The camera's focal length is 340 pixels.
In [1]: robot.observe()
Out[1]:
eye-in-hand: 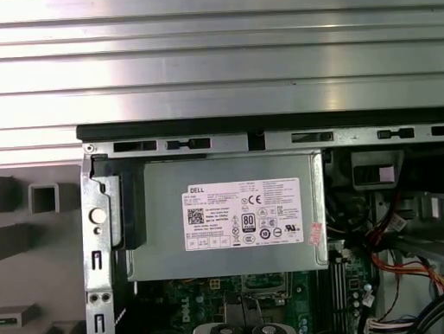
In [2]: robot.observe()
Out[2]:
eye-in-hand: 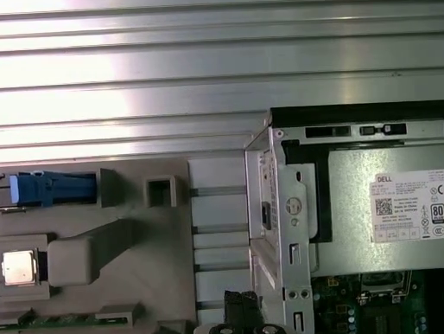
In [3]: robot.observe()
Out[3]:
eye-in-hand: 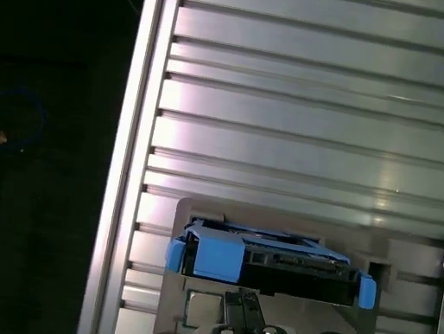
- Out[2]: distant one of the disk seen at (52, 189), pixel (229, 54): pixel (229, 54)
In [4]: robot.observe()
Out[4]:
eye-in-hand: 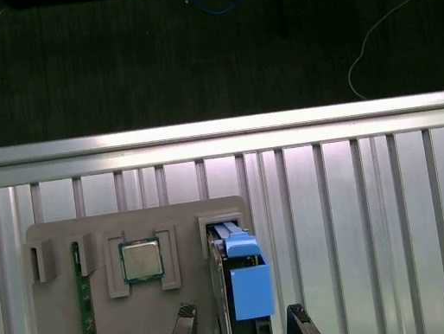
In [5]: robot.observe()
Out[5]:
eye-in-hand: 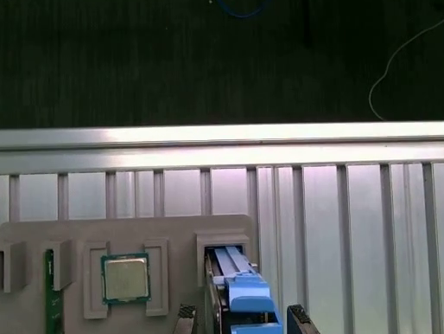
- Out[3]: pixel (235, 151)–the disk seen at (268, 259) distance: 173 mm
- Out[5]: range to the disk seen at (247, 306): 130 mm
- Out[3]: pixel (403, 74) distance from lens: 357 mm
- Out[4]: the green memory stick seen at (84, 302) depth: 294 mm
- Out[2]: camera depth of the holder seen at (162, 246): 353 mm
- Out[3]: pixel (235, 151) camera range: 352 mm
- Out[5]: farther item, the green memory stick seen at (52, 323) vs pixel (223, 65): pixel (223, 65)
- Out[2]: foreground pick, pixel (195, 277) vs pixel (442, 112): pixel (442, 112)
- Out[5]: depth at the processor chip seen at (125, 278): 260 mm
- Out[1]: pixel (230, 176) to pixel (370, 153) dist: 95 mm
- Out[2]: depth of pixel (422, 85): 372 mm
